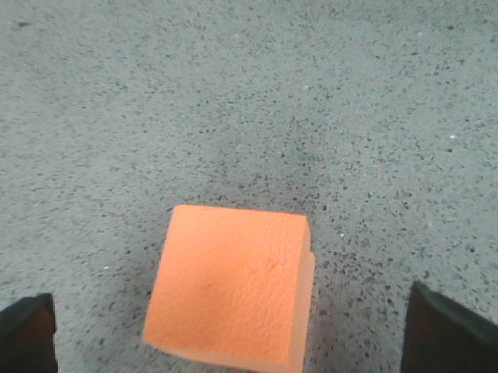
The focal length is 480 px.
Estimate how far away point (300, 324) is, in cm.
20.5
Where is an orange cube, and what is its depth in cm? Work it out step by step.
Location: (231, 301)
Endpoints: (221, 364), (240, 209)
Apparent span = √((240 - 221)² + (364 - 209)²) = 156 px
True span ≈ 6.4 cm
Depth = focal length × true span / apparent span = 480 × 6.4 / 156 = 19.7 cm
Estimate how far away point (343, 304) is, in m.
0.24
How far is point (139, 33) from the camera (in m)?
0.34
